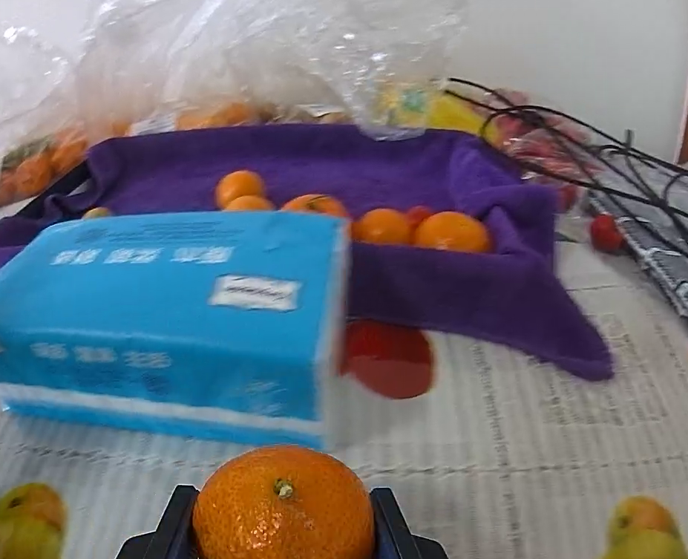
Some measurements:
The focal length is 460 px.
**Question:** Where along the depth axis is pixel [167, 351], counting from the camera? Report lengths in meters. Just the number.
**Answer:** 0.130

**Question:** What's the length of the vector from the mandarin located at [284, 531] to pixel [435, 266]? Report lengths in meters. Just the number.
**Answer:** 0.146

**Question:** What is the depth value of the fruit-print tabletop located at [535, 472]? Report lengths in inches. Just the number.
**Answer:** 6.1

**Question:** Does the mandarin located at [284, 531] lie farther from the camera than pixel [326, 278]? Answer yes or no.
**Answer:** No.

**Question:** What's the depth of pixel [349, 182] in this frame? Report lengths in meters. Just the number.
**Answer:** 0.355

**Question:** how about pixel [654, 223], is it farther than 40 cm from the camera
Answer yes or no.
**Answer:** No.

